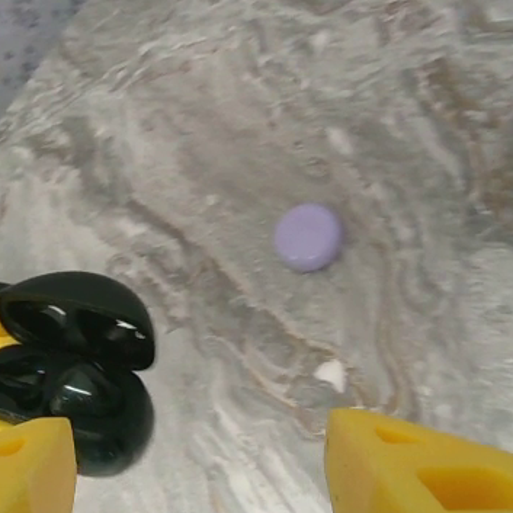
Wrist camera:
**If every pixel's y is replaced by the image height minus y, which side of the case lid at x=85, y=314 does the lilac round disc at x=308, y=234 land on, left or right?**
Right

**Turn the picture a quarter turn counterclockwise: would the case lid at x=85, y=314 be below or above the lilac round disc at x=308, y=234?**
Below

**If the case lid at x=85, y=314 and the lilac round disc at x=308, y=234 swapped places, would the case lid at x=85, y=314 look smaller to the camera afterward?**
Yes

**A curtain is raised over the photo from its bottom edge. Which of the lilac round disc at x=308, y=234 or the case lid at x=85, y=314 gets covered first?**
The case lid

